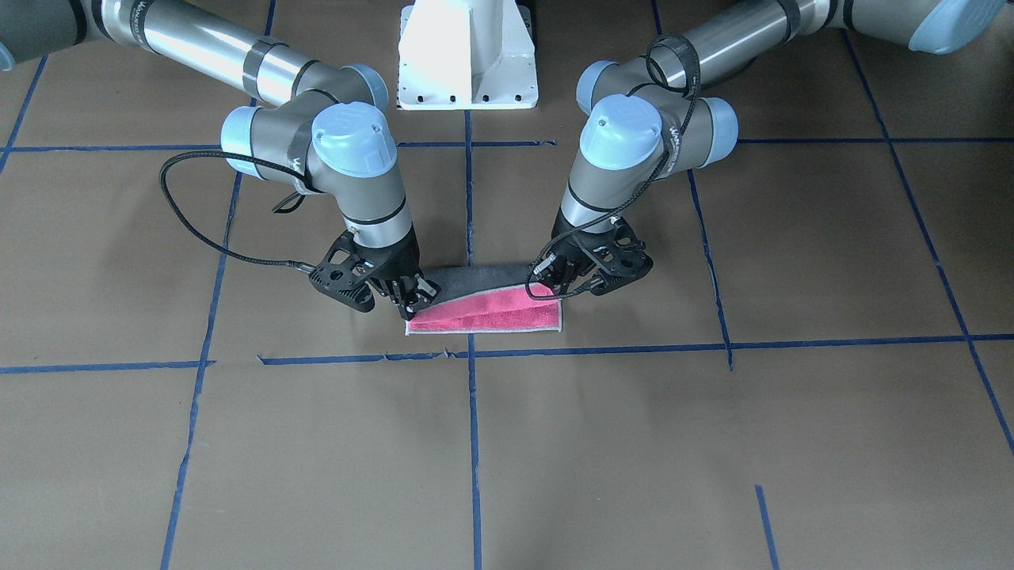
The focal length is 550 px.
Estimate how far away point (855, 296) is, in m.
0.908
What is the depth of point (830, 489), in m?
0.776
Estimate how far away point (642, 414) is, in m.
0.811
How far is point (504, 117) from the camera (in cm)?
102.2
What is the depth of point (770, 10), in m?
0.723
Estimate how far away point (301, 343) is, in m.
0.829
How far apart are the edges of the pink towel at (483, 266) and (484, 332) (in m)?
0.106
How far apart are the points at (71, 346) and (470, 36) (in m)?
0.795
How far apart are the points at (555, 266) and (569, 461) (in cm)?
27.9
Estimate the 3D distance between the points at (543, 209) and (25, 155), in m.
0.893
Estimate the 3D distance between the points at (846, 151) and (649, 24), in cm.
46.3
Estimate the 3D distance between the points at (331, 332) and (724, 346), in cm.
61.2
